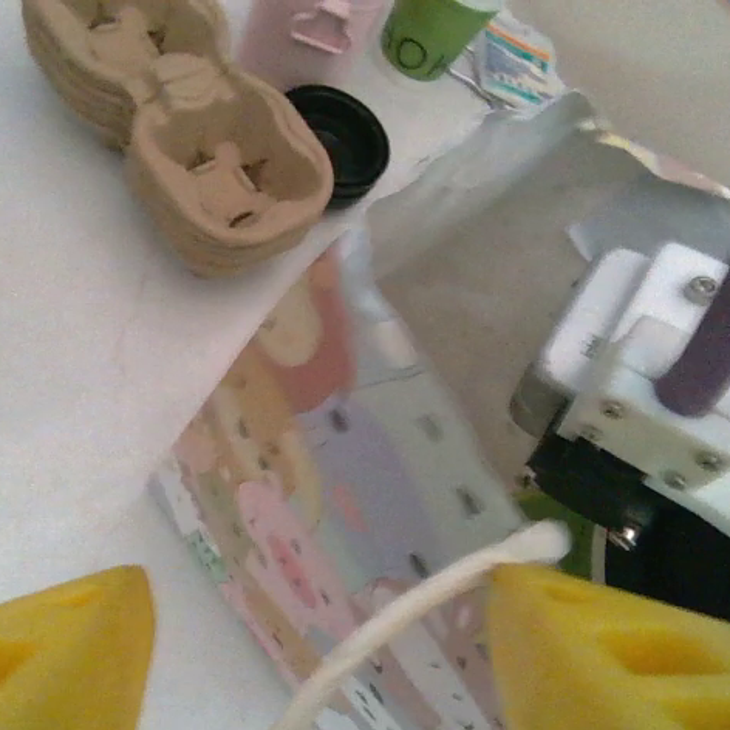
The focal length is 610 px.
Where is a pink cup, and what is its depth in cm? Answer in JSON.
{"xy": [299, 42], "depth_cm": 42.1}
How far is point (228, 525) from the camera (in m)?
0.270
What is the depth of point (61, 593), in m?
0.081
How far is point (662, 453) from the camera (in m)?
0.102
